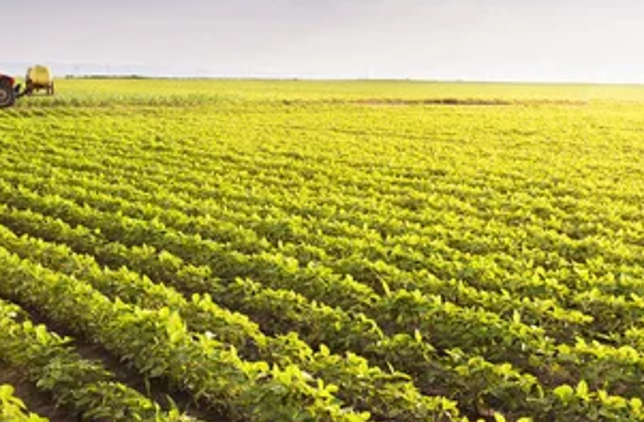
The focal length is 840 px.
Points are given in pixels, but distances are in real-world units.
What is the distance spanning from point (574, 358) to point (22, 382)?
5.19 meters

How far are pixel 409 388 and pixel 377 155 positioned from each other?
64.1 feet

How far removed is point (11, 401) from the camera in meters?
6.58

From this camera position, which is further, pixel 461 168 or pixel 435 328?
pixel 461 168

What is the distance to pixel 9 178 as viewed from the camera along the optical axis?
1963 cm

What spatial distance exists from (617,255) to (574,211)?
4162mm

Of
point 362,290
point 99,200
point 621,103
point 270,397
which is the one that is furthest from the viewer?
point 621,103

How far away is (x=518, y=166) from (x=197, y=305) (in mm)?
15832

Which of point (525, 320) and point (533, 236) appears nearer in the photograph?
point (525, 320)

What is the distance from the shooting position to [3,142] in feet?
88.0

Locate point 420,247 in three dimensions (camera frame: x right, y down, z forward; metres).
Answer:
(1.49, 0.56, 12.67)

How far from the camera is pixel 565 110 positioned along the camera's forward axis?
56736 millimetres

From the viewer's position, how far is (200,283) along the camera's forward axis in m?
10.8

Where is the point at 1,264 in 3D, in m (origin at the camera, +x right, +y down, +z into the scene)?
(-4.24, 0.71, 11.00)

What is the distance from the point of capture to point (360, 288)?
32.7 feet

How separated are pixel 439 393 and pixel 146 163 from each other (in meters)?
16.2

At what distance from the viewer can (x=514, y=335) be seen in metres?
8.25

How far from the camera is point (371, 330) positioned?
8.37m

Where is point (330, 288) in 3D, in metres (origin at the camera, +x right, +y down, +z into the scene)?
(0.10, 0.94, 10.10)

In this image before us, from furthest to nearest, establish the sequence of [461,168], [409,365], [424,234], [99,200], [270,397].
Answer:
[461,168]
[99,200]
[424,234]
[409,365]
[270,397]

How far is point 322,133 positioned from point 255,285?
82.1 ft

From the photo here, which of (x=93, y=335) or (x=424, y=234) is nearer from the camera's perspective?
(x=93, y=335)

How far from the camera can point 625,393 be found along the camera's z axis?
7396 mm
